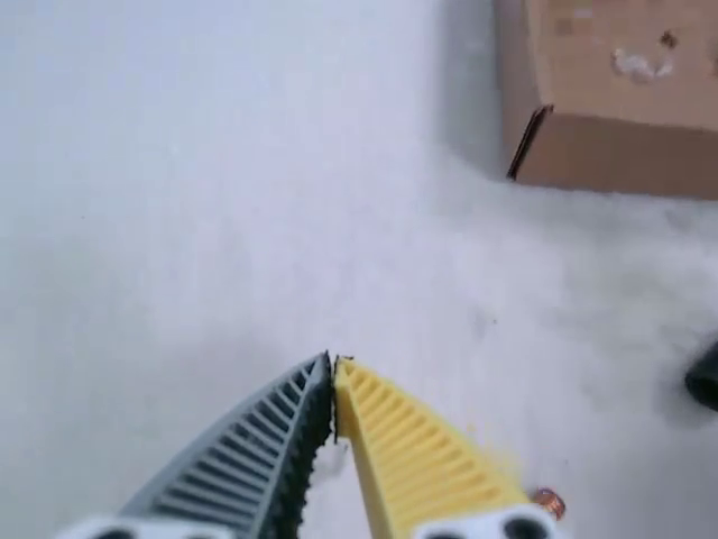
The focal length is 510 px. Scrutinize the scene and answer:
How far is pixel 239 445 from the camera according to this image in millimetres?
93

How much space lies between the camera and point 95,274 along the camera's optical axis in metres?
0.214

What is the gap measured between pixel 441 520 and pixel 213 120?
0.232 meters

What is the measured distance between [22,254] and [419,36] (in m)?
0.225

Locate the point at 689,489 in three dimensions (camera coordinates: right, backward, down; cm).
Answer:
(10.9, -16.8, 7.2)

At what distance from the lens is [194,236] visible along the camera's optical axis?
0.223 meters

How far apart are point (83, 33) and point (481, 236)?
26.3cm

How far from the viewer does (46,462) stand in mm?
177

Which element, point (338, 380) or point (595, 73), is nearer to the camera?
point (338, 380)

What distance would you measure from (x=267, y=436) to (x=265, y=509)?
19 millimetres

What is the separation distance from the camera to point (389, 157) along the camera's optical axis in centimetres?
24.3

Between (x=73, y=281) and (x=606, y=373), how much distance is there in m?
0.216

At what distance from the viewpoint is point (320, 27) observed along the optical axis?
29.7 centimetres

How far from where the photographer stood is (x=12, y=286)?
0.212 meters

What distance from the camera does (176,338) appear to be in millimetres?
199

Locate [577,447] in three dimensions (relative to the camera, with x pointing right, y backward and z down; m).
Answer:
(0.076, -0.179, 0.062)

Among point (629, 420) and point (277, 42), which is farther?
point (277, 42)

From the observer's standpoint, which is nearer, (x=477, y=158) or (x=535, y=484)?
(x=535, y=484)

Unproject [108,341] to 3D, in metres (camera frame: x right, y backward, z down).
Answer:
(-0.098, -0.198, 0.027)

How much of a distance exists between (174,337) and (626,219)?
0.196 meters

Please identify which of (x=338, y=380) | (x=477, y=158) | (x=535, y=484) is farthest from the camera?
(x=477, y=158)

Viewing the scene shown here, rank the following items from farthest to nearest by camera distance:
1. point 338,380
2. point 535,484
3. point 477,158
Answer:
point 477,158, point 535,484, point 338,380

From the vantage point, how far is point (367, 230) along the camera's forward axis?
223 mm
